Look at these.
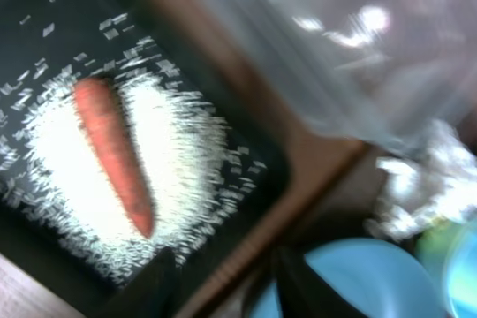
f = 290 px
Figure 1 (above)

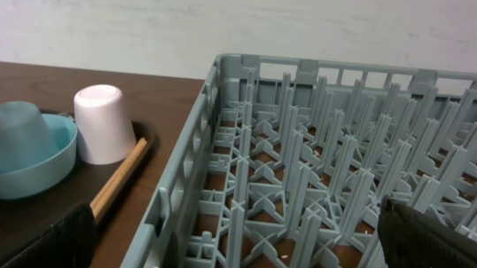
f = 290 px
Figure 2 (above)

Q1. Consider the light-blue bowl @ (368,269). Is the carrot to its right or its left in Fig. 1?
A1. left

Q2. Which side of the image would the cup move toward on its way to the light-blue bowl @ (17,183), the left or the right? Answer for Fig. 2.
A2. left

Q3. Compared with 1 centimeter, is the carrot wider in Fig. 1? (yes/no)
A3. yes

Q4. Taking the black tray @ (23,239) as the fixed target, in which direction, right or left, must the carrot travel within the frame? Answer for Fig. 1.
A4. left

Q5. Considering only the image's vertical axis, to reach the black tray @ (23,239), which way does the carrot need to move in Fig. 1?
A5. down

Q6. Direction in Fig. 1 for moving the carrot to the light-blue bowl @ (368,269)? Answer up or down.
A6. down

